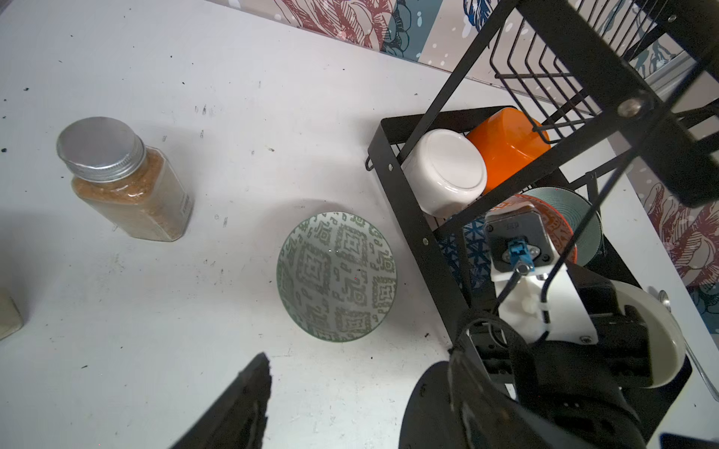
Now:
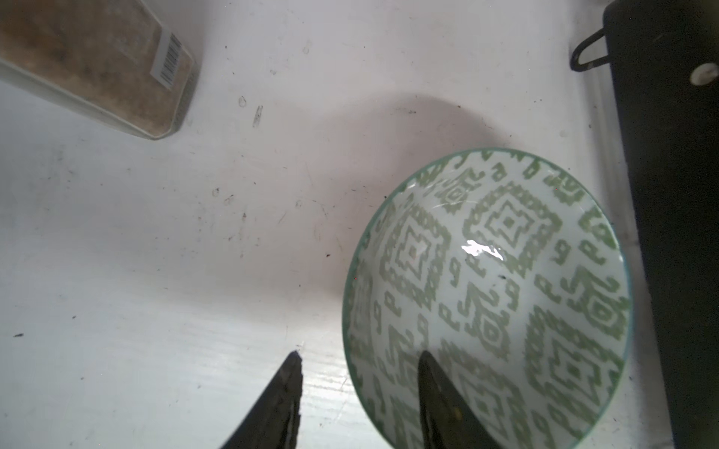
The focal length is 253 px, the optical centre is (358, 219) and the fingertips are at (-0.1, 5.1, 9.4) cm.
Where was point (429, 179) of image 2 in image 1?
[305, 227]
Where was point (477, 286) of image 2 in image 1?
[349, 277]
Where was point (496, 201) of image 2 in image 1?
[342, 234]
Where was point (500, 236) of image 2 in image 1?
[351, 251]
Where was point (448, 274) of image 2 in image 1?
[333, 275]
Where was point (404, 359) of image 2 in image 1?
[316, 317]
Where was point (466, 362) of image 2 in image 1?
[348, 313]
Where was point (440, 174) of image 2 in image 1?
[309, 225]
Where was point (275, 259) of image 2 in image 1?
[241, 289]
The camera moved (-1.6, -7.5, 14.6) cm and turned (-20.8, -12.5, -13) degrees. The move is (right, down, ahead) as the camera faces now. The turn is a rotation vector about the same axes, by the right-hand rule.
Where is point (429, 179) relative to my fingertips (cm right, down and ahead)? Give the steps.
Match in image 1: (305, 227)
Lens distortion: small
Corrected for the turn = (305, 227) rotated by (20.8, 12.5, 13) degrees = (370, 127)
Shift in x = 370 - 429 = -59 px
Pixels from centre = 370 - 358 = 12 px
Depth = (focal length * move right - pixels from centre * move ahead) / shift = (253 * (-1.6) - 12 * 14.6) / (-59) = (-404.8 - 175.2) / (-59) = -580 / (-59) = 9.8 cm
Right of the camera = (x - centre x) * depth / focal length = (429 - 358) * 9.8 / 253 = 2.8 cm
Down from the camera = (y - centre y) * depth / focal length = (179 - 219) * 9.8 / 253 = -1.5 cm
From the fingertips = (right, down, depth) - fingertips = (2.8, -1.5, 9.8) - (-0.1, 5.1, 9.4) = (2.9, -6.6, 0.4) cm
If I closed now, would that point be between the fingertips? no
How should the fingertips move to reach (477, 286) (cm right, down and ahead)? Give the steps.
Match in image 1: (349, 277)
Lens distortion: small
Corrected for the turn = (349, 277) rotated by (20.8, 12.5, 13) degrees = (402, 187)
Shift in y = 187 - 286 = -99 px
Pixels from centre = 187 - 219 = -32 px
Depth = (focal length * move down - pixels from centre * move ahead) / shift = (253 * (-7.5) - (-32) * 14.6) / (-99) = (-1897.5 - (-467.2)) / (-99) = -1430.3 / (-99) = 14.4 cm
Right of the camera: about 6.8 cm
Down from the camera: about 3.6 cm
From the fingertips = (right, down, depth) - fingertips = (6.8, 3.6, 14.4) - (-0.1, 5.1, 9.4) = (6.9, -1.5, 5.0) cm
If I closed now, would that point be between the fingertips? no
